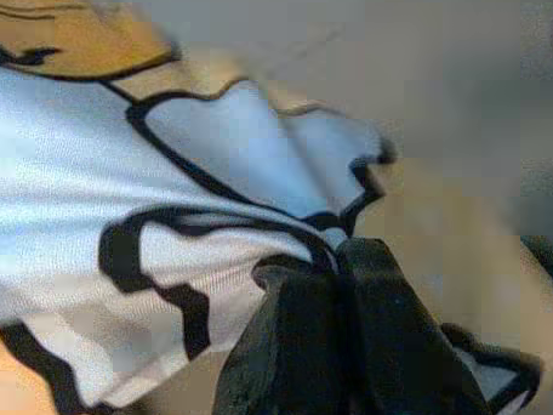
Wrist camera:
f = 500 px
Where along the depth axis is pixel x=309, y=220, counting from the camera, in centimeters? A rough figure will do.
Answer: Its depth is about 12 centimeters.
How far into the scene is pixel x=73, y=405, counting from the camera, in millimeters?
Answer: 122 millimeters.
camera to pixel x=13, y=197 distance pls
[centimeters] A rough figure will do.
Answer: Depth: 10 centimeters.
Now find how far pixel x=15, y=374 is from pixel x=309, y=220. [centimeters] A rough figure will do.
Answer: Straight line: 8 centimeters.
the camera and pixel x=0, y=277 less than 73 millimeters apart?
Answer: No
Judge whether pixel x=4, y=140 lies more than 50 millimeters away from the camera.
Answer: Yes
